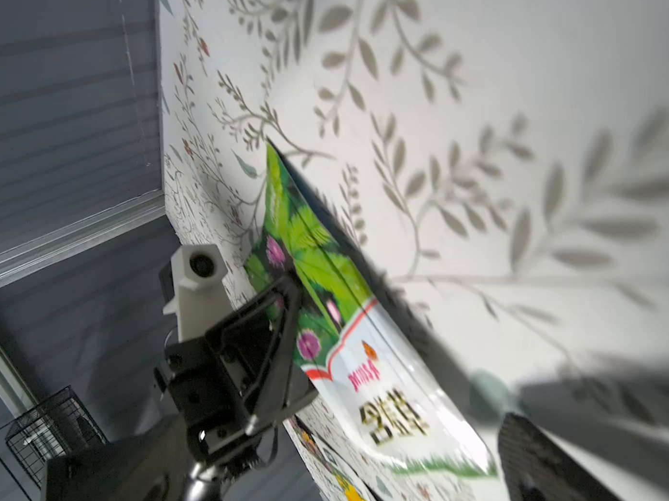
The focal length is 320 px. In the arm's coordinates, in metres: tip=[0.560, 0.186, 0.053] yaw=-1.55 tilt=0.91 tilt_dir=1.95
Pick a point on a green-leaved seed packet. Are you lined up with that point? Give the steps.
Green-leaved seed packet: pixel (350, 326)
Where the gripper would land, going straight down: (436, 352)
Offset right in the picture ≈ -0.037 m
Offset up in the picture ≈ -0.020 m, ignoring height (the point only appears above the landing spot because of the viewpoint)
Picture right, in the arm's axes = (cos(yaw), sin(yaw)) = (cos(-1.55), sin(-1.55)) = (0.021, -1.000)
Picture up, in the arm's axes = (-sin(yaw), cos(yaw)) = (1.000, 0.021)
Move = offset right × picture right + offset up × picture up = -0.037 × (0.021, -1.000) + (-0.020) × (1.000, 0.021) = (-0.021, 0.037) m
Target = tip + move = (0.560, 0.186) + (-0.021, 0.037) = (0.539, 0.223) m
Distance to move = √((-0.021)² + 0.037²) = 0.043 m
Lined up (within 0.02 m)? 0.043 ≥ 0.02, so no
